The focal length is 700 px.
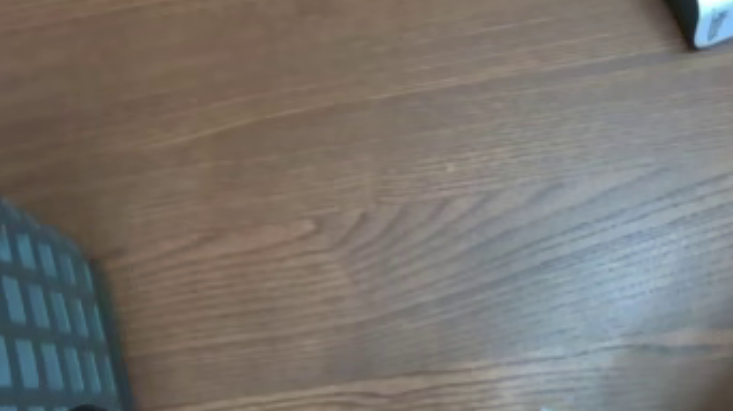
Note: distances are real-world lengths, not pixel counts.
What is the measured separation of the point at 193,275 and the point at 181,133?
0.380 feet

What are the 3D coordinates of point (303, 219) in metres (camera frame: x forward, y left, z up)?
(0.540, 0.045, -0.011)

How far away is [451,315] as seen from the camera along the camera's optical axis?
49.7 cm

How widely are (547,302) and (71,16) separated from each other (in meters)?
0.466

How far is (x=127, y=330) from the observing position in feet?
1.791

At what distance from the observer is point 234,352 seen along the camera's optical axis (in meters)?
0.524

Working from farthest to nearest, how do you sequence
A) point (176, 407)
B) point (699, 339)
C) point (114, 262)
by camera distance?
1. point (114, 262)
2. point (176, 407)
3. point (699, 339)

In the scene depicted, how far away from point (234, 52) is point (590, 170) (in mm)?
303

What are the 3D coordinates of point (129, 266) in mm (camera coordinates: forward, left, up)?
(559, 175, -46)

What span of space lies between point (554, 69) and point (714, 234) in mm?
175

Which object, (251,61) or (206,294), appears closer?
(206,294)

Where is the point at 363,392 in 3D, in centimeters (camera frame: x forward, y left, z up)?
(49.6, 0.1, -13.2)

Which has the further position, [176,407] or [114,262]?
[114,262]

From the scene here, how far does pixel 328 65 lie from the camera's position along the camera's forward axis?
572mm

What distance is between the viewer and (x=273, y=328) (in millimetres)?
522

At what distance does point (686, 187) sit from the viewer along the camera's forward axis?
483mm

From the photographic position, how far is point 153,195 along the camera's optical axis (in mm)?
572

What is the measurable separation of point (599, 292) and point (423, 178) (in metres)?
0.155

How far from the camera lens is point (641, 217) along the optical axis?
48.5 cm

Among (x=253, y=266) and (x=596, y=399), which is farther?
(x=253, y=266)

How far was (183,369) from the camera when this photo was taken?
52.9 centimetres

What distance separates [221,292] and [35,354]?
0.143m

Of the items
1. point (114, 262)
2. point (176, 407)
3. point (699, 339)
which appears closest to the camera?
point (699, 339)
